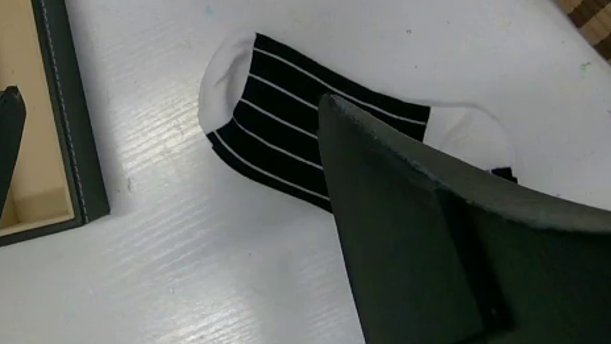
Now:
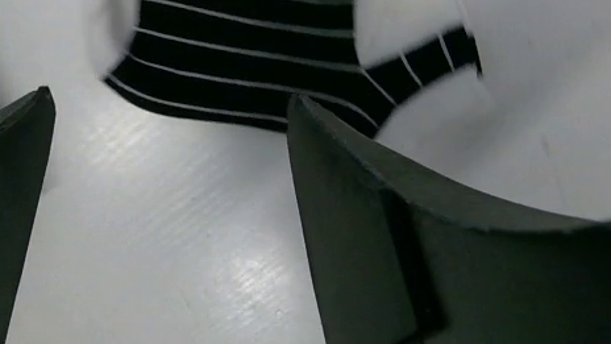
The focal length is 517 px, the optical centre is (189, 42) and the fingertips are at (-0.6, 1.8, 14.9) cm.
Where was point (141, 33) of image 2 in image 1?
[242, 103]
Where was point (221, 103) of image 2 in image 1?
[297, 179]
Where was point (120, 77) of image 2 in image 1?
[222, 136]
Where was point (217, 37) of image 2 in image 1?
[306, 124]
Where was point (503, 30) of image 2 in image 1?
[541, 178]
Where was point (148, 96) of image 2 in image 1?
[240, 158]
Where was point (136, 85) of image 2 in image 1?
[233, 146]
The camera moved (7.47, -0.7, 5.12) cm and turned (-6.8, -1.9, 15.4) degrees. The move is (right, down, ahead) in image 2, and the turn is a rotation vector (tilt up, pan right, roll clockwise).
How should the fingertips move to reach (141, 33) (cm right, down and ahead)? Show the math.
In image 1: (242, 103)
Lens distortion: small
With the camera's turn undone = (242, 103) rotated by (6.8, 1.9, -15.4) degrees = (265, 24)
Disparity in x = 265 - 141 = 124 px
Pixels from centre = 265 - 189 = 76 px
Depth = (focal length × move right - pixels from centre × move ahead) / disparity = (517 × 7.47 - 76 × 5.12) / 124 = (3861.99 - 389.12) / 124 = 3472.87 / 124 = 28.0 cm
Right of the camera = (x - centre x) × depth / focal length = (141 - 189) × 28.0 / 517 = -2.6 cm
Down from the camera = (y - centre y) × depth / focal length = (33 - 42) × 28.0 / 517 = -0.5 cm
From the fingertips = (right, down, depth) - fingertips = (-2.6, -0.5, 28.0) - (-0.6, 1.8, 14.9) = (-2.0, -2.3, 13.1) cm
Would closing now pinch that exact spot? no
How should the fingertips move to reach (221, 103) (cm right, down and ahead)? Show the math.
In image 1: (297, 179)
Lens distortion: small
With the camera's turn undone = (297, 179) rotated by (6.8, 1.9, -15.4) degrees = (337, 81)
Disparity in x = 337 - 221 = 116 px
Pixels from centre = 337 - 189 = 148 px
Depth = (focal length × move right - pixels from centre × move ahead) / disparity = (517 × 7.47 - 148 × 5.12) / 116 = (3861.99 - 757.76) / 116 = 3104.23 / 116 = 26.8 cm
Right of the camera = (x - centre x) × depth / focal length = (221 - 189) × 26.8 / 517 = 1.7 cm
Down from the camera = (y - centre y) × depth / focal length = (103 - 42) × 26.8 / 517 = 3.2 cm
From the fingertips = (right, down, depth) - fingertips = (1.7, 3.2, 26.8) - (-0.6, 1.8, 14.9) = (2.3, 1.4, 11.9) cm
Would closing now pinch that exact spot? no
